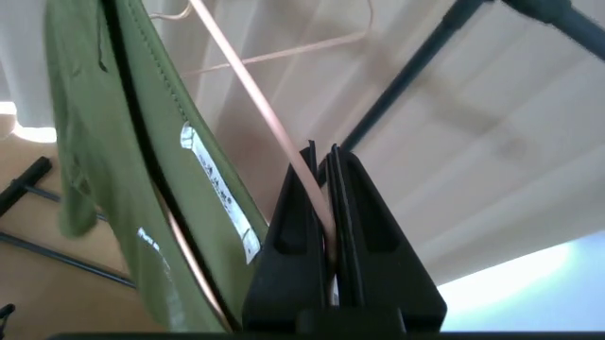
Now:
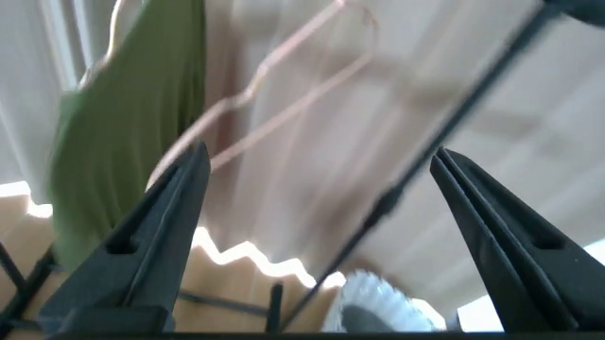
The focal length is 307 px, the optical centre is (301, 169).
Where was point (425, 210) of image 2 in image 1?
[392, 192]
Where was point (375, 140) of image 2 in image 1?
[348, 111]
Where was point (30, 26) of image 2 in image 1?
out of view
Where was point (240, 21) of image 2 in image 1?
out of view
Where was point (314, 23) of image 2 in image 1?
out of view
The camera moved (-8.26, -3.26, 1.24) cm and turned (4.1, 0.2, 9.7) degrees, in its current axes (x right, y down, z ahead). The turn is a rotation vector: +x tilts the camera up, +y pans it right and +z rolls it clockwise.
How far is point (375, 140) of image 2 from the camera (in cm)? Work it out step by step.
Match in image 1: (348, 111)
Lens distortion: small
Without the rotation = (348, 111) rotated by (-4.1, -0.2, -9.7) degrees = (338, 127)
Shift in x = 338 - 375 = -37 px
Pixels from centre = 338 - 301 = 37 px
Depth = (focal length × move right - pixels from centre × move ahead) / shift = (307 × (-8.26) - 37 × 1.24) / (-37) = (-2535.82 - 45.88) / (-37) = -2581.7 / (-37) = 69.8 cm
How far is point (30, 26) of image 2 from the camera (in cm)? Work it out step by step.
Match in image 1: out of view, so can't triangulate
Estimated depth ≈ 50.8 cm
